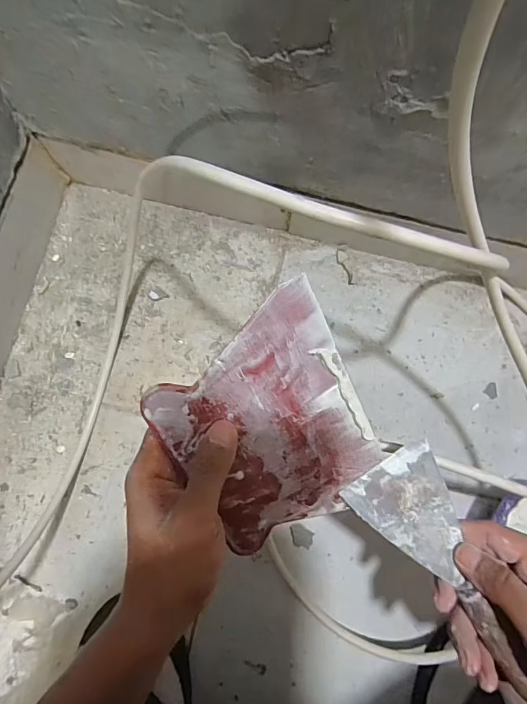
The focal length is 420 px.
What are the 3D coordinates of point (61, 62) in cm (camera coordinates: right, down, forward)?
(-16.3, -23.4, 33.9)

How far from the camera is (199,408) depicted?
0.836 feet

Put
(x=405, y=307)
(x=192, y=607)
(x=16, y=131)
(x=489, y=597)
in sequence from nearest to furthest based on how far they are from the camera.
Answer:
(x=192, y=607)
(x=489, y=597)
(x=16, y=131)
(x=405, y=307)

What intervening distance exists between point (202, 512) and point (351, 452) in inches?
4.34

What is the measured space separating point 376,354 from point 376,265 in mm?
112

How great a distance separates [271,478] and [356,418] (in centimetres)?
6.9

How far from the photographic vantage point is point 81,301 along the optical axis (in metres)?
0.504

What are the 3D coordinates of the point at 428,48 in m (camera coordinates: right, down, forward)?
(0.103, -0.189, 0.262)

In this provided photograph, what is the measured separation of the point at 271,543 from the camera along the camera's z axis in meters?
0.444

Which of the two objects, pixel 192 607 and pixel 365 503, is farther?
pixel 365 503

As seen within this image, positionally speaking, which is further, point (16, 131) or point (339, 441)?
point (16, 131)

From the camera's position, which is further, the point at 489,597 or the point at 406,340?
the point at 406,340

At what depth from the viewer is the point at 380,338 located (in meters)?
0.499

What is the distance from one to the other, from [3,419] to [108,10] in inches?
16.01

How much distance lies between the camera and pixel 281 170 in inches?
16.07

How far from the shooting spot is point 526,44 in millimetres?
242

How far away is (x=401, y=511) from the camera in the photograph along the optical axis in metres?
0.290

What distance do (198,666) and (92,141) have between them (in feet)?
1.798

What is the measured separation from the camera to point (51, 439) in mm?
471

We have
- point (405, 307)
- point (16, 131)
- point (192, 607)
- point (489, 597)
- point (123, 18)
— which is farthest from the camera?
point (405, 307)

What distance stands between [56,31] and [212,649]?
56.5cm

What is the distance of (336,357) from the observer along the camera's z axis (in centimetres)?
26.7

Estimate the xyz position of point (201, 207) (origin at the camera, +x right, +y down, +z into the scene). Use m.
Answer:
(-0.077, -0.179, 0.521)
